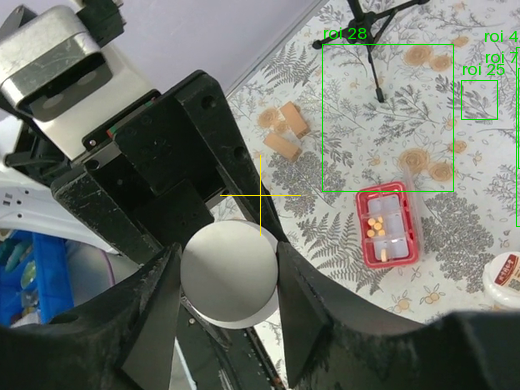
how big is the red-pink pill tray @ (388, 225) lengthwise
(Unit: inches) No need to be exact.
4
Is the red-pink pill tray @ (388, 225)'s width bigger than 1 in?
Yes
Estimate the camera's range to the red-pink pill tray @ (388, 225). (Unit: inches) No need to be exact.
19
